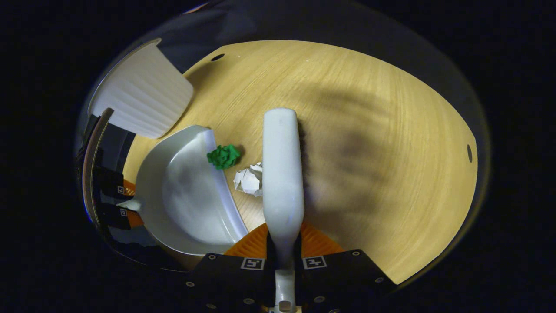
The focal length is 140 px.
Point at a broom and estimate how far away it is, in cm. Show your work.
Location: (282, 174)
Edges: (263, 211), (304, 209)
Apparent span = √((304 − 263)² + (211 − 209)²) = 41 px
Actual span ≈ 3.3 cm
Distance from the camera = focal length × actual span ÷ apparent span = 140 × 3.3 ÷ 41 = 11.3 cm
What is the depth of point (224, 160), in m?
0.169
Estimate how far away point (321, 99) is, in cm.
18.4
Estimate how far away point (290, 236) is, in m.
0.099
